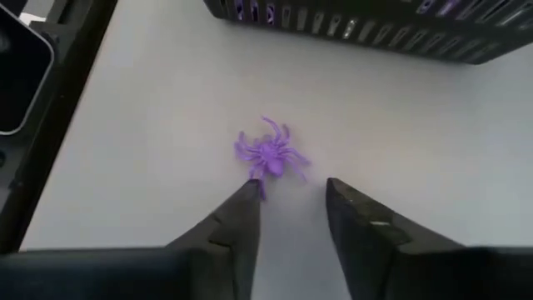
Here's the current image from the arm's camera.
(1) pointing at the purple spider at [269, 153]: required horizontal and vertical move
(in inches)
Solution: left 0.4, up 0.6
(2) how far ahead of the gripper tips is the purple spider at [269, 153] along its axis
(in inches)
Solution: 0.4
